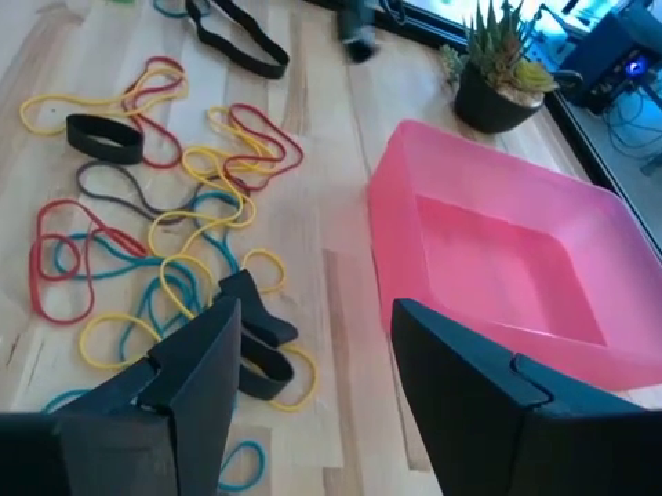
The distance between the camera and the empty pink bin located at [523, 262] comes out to 451 mm.
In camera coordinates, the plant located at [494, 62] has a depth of 520 mm.
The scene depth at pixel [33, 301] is 231 mm.
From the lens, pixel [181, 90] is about 385 mm away.
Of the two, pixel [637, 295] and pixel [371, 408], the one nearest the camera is pixel [371, 408].
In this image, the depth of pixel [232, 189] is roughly 335 mm.
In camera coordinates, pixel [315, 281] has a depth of 328 mm.
